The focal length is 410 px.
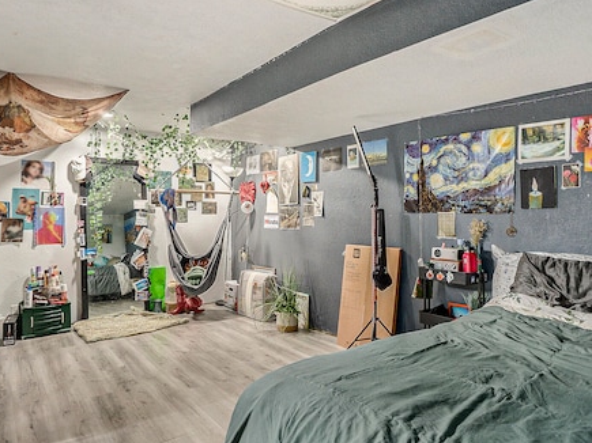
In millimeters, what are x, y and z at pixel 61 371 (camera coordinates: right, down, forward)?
(-1853, 1192, 3311)

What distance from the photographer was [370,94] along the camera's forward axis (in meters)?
2.69

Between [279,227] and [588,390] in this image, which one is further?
[279,227]

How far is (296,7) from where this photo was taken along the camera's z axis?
2004 millimetres

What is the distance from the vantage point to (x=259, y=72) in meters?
3.12

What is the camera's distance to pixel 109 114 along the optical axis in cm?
421

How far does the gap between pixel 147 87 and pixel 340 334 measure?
2.86 metres

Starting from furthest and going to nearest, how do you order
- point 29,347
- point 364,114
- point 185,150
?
point 185,150
point 29,347
point 364,114

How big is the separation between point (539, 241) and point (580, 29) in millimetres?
1419

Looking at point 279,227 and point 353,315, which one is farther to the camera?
point 279,227

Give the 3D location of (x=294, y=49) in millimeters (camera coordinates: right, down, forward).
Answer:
(-6, -1169, 2747)

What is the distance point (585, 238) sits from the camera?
2.48 m

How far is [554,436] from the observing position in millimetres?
1022

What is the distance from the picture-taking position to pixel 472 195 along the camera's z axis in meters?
3.04

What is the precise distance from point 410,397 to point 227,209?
4.71 metres

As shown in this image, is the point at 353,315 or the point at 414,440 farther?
the point at 353,315

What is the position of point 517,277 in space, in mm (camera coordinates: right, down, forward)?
(1401, 355, 2524)

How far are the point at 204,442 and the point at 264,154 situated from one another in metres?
3.60

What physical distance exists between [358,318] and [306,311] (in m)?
0.84

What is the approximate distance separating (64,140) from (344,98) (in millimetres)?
2447

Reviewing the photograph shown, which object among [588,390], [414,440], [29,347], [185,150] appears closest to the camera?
[414,440]

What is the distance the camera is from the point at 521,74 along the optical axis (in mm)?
2288

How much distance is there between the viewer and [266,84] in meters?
3.02
